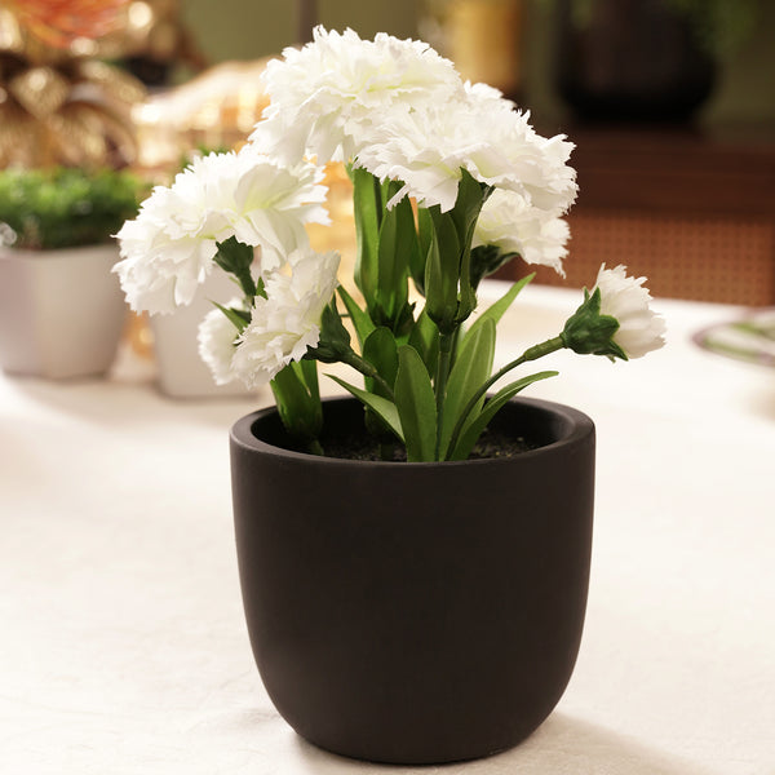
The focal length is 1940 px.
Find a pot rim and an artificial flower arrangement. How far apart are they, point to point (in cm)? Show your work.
Pot rim: pixel (550, 408), depth ~ 58.0 cm
Artificial flower arrangement: pixel (406, 237), depth ~ 57.8 cm
Gap in the image plane ~ 6.7 cm
Depth gap = 58.0 - 57.8 = 0.2 cm
Distance = sqrt(gap in the image plane**2 + depth gap**2) = sqrt(6.7**2 + 0.2**2) = 6.7 cm
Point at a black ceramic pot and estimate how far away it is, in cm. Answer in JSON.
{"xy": [415, 585], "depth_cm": 53.7}
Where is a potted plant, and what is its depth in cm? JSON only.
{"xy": [426, 437], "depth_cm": 55.8}
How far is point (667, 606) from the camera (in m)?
0.69
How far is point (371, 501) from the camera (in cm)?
53.0
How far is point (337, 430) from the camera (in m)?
0.61
